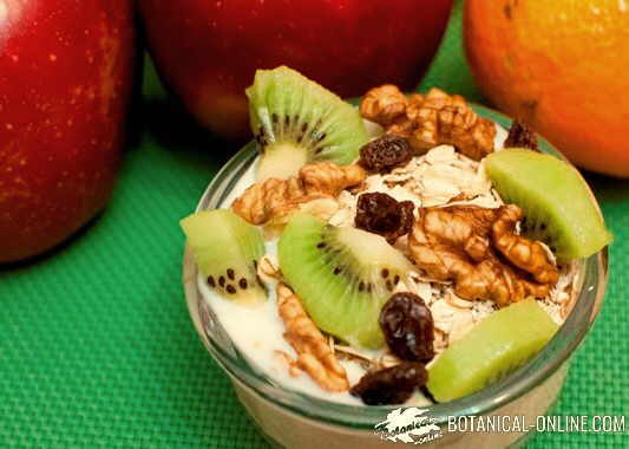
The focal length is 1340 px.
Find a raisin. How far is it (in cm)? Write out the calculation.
Pixel: (391, 384)
Edge pixels: (352, 394), (426, 372)
Apparent size = √((426 - 352)² + (394 - 372)²) = 77 px
Physical size ≈ 1.5 cm
Depth = focal length · physical size / apparent size = 1340 · 1.5 / 77 = 26.1 cm
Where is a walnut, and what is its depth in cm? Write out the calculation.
Pixel: (477, 254)
Edge pixels: (413, 227), (554, 282)
Apparent size = √((554 - 413)² + (282 - 227)²) = 151 px
Physical size ≈ 3.1 cm
Depth = focal length · physical size / apparent size = 1340 · 3.1 / 151 = 27.5 cm
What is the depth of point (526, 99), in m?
0.344
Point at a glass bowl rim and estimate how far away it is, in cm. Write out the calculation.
Pixel: (378, 412)
Edge pixels: (190, 313), (580, 342)
Apparent size = √((580 - 190)² + (342 - 313)²) = 391 px
Physical size ≈ 7.8 cm
Depth = focal length · physical size / apparent size = 1340 · 7.8 / 391 = 26.7 cm
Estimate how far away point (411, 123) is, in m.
0.311
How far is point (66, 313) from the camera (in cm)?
35.1
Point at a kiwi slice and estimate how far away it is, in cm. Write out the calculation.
Pixel: (341, 277)
Edge pixels: (290, 219), (384, 343)
Apparent size = √((384 - 290)² + (343 - 219)²) = 156 px
Physical size ≈ 3.2 cm
Depth = focal length · physical size / apparent size = 1340 · 3.2 / 156 = 27.5 cm
